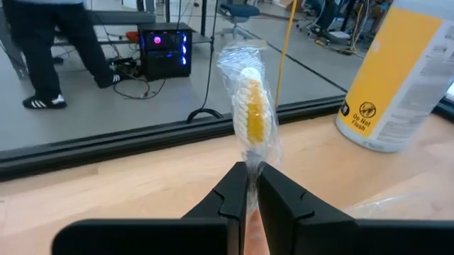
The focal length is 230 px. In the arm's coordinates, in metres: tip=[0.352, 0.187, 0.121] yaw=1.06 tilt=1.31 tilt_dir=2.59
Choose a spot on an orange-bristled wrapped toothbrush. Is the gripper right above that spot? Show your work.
Orange-bristled wrapped toothbrush: at (252, 116)
Spot straight below the gripper: (250, 169)
Error right in the image ≈ -0.005 m
Error up in the image ≈ 0.003 m
Image right, in the arm's axes = (cos(yaw), sin(yaw)) = (cos(1.06), sin(1.06)) = (0.489, 0.872)
Image up, in the arm's axes = (-sin(yaw), cos(yaw)) = (-0.872, 0.489)
Move = error right × image right + error up × image up = -0.005 × (0.489, 0.872) + 0.003 × (-0.872, 0.489) = (-0.005, -0.003) m
New position = tip + move = (0.352, 0.187) + (-0.005, -0.003) = (0.347, 0.184) m
Length of the move = √((-0.005)² + (-0.003)²) = 0.006 m
Lined up (within 0.02 m)? 0.006 < 0.02, so yes
